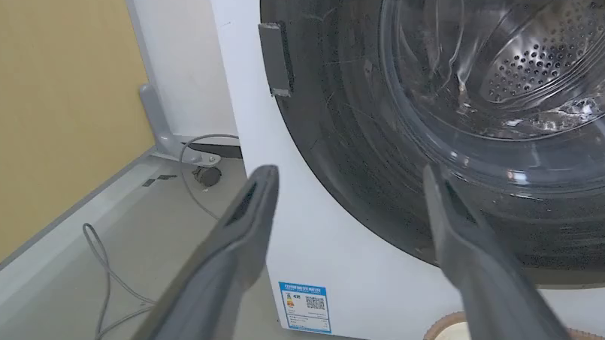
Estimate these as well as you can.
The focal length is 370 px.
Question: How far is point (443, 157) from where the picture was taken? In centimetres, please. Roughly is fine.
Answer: 37

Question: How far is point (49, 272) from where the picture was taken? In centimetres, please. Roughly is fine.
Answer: 83

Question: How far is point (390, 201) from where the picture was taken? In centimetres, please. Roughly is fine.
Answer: 37

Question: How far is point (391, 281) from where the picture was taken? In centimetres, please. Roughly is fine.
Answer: 47

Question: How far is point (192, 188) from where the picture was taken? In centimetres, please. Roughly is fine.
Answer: 103

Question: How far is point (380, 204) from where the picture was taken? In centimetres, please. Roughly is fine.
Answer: 37

